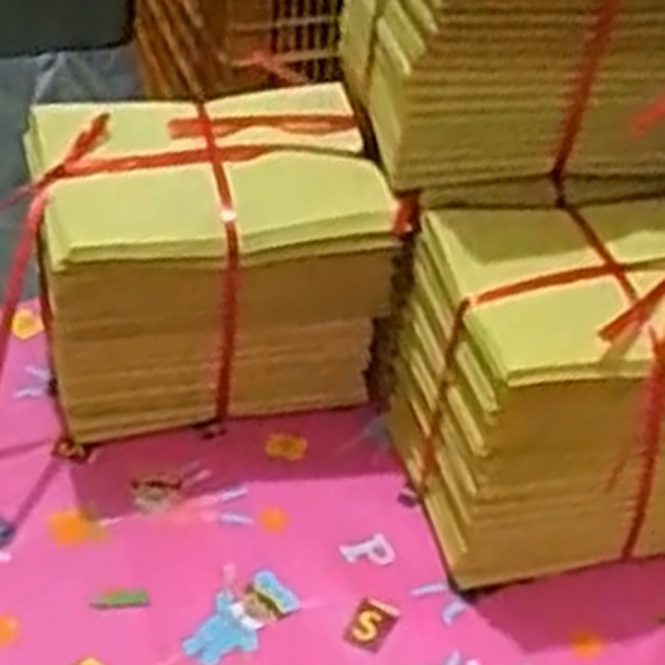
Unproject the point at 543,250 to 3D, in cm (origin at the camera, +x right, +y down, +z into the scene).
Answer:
(9.7, -3.8, 65.4)

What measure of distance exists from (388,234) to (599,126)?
0.368ft

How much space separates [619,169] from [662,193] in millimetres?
23

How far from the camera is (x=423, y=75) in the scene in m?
0.63

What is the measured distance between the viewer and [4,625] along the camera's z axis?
61.0 centimetres

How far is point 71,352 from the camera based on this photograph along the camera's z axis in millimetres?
658

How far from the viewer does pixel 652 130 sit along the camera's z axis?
66.7cm

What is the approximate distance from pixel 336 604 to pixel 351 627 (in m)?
0.02

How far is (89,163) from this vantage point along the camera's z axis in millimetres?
660

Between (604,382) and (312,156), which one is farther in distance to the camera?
(312,156)

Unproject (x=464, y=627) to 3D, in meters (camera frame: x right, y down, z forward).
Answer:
(0.059, 0.132, 0.630)

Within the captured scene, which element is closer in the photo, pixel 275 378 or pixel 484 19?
pixel 484 19

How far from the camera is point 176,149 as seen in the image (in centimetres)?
68.3

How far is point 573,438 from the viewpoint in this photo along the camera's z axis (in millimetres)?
601

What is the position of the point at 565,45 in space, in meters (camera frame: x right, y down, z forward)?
(0.103, -0.128, 0.631)

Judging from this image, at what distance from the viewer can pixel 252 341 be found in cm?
67.7

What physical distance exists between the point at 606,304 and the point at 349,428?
17.3cm

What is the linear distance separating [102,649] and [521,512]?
0.19 meters

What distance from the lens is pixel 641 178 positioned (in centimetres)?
67.9

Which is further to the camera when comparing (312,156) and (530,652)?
(312,156)

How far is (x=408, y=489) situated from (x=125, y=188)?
0.20 metres
